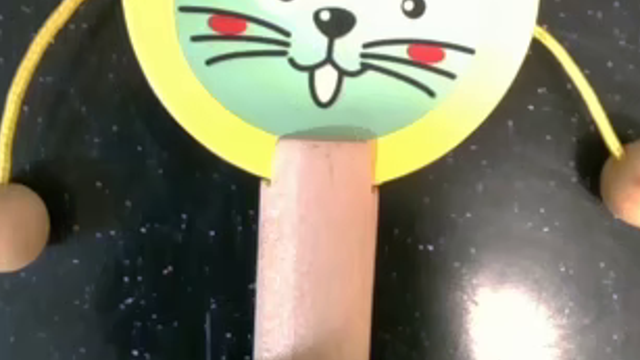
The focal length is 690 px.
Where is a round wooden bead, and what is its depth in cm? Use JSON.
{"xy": [1, 217], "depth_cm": 8.6}
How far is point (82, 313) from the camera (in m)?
0.098
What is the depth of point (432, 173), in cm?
9.7
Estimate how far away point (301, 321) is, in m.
0.079
